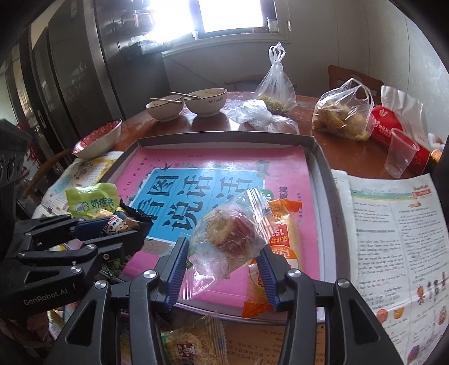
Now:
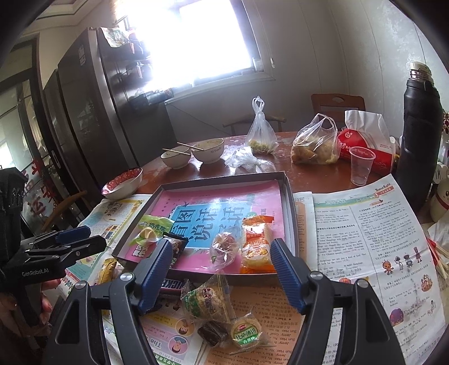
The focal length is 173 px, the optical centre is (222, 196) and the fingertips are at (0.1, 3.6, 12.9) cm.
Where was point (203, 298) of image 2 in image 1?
[179, 356]
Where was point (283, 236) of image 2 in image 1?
[316, 236]
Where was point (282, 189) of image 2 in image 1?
[309, 161]
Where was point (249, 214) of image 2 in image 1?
[262, 193]
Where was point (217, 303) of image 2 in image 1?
[204, 363]
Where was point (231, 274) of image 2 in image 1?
[230, 317]
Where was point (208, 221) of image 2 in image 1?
[196, 197]
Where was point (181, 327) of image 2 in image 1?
out of view
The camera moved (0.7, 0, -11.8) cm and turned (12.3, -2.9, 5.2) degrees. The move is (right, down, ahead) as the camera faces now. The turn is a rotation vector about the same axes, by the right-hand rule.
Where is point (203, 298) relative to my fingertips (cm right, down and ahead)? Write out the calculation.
Same point in image 1: (179, 356)
Lens distortion: too large to triangulate
Depth by eye ≈ 16.7 cm
Right of the camera ≈ -2.2 cm
Down from the camera ≈ 11.4 cm
From the fingertips = (right, down, depth) - fingertips = (-2.2, 11.4, 16.7) - (0.1, 3.6, 12.9) = (-2.3, 7.8, 3.8) cm
Is that point where the fingertips would close? no
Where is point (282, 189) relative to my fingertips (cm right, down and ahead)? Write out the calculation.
Same point in image 1: (309, 161)
Lens distortion: too large to triangulate
Depth by eye ≈ 32.7 cm
Right of the camera ≈ 11.8 cm
Down from the camera ≈ -1.3 cm
From the fingertips = (right, down, depth) - fingertips = (11.8, -1.3, 32.7) - (0.1, 3.6, 12.9) = (11.7, -4.9, 19.8) cm
Is that point where the fingertips would close? no
